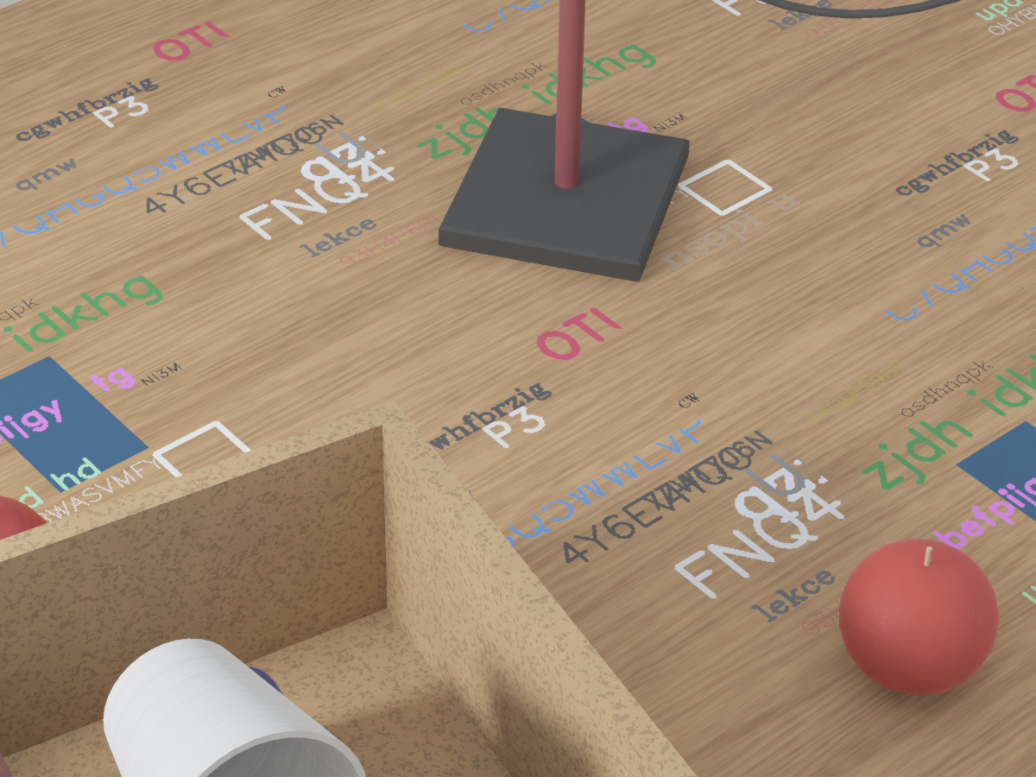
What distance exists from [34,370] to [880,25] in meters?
0.59

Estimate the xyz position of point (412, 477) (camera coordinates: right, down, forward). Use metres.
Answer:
(-0.047, 0.040, 1.179)

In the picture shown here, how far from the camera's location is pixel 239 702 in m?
1.03

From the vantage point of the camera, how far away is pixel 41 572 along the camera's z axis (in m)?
1.14

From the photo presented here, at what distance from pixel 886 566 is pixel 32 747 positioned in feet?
1.29

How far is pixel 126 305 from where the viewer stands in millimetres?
1443

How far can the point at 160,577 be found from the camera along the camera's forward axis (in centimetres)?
117.7

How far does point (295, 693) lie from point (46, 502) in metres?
0.18

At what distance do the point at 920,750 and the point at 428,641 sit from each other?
230 millimetres

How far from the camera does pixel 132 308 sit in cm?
144.1

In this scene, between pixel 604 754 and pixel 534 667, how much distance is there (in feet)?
0.19

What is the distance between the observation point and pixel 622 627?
1265 mm

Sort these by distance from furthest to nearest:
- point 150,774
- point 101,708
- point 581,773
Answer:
point 101,708, point 581,773, point 150,774

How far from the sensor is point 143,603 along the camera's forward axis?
1.18 meters

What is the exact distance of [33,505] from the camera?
1.32 meters

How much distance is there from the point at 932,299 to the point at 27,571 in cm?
55.7

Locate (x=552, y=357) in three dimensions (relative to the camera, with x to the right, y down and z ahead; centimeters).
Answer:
(1.8, -1.6, 141.4)

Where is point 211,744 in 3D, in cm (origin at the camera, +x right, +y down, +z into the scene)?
(-11.7, 13.5, 101.2)

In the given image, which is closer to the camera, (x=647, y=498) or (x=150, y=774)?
(x=150, y=774)

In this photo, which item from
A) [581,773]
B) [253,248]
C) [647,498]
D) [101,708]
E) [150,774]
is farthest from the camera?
[253,248]

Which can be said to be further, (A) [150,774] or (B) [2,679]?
(B) [2,679]

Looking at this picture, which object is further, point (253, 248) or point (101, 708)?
point (253, 248)

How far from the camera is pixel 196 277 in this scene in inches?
57.56
